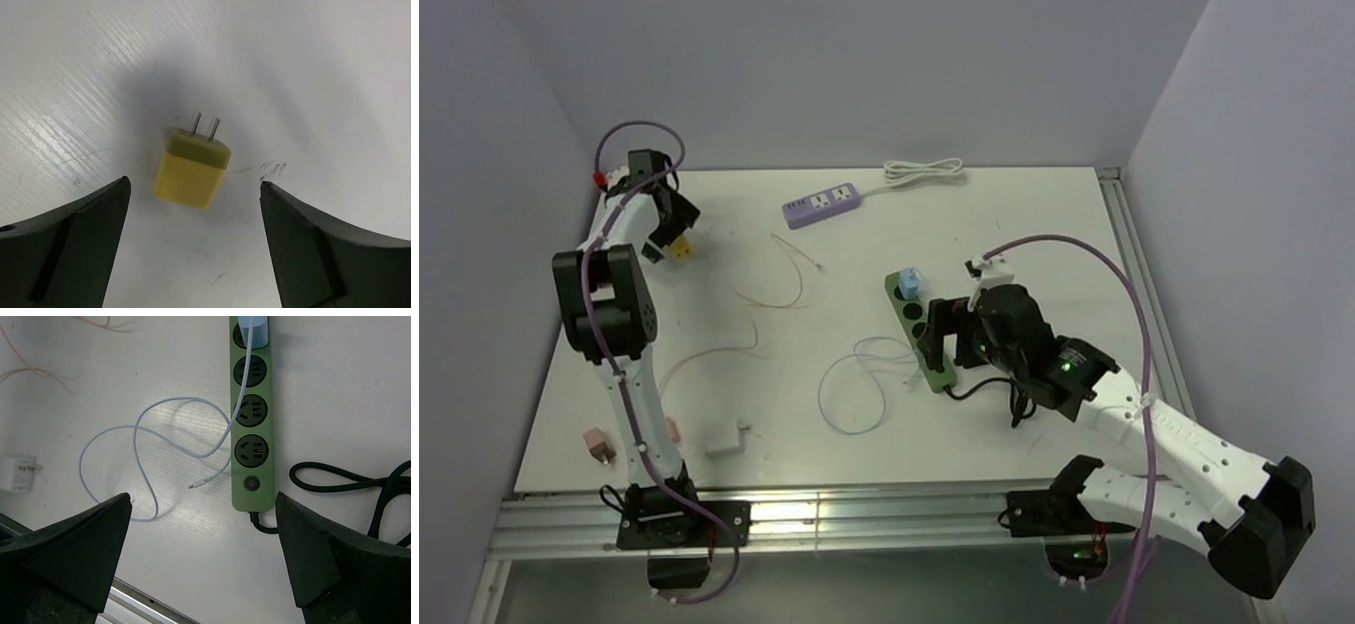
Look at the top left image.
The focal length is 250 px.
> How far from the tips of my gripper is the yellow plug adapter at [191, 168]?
1.2 centimetres
